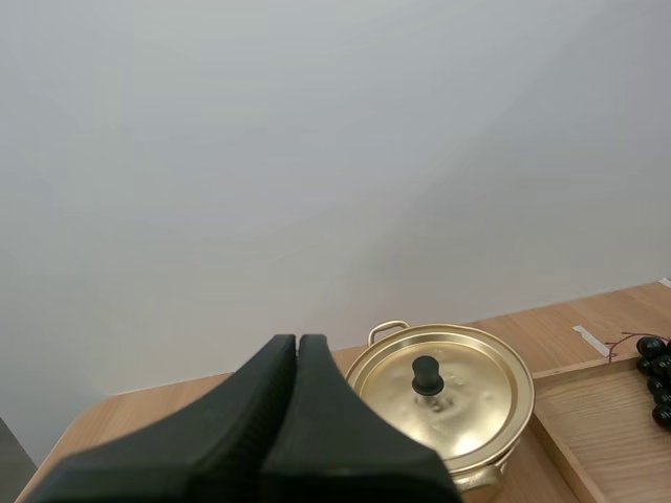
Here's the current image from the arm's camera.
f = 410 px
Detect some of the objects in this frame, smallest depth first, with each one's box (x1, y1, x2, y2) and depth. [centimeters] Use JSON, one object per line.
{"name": "gold pot with lid", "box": [346, 321, 535, 503], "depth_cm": 34.3}
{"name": "wooden tray", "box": [531, 355, 671, 503], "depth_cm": 37.2}

